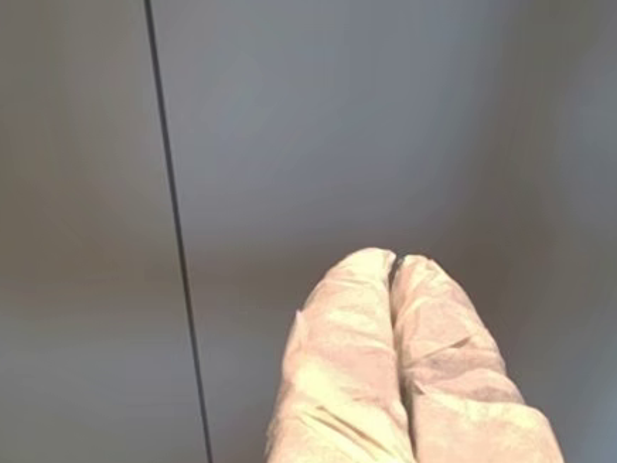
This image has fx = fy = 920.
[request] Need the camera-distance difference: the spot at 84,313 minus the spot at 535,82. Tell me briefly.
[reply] About 113 mm.
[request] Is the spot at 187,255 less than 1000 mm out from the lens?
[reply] Yes
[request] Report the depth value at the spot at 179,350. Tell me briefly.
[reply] 849 mm from the camera.
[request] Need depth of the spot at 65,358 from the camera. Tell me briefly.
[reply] It's roughly 848 mm from the lens.
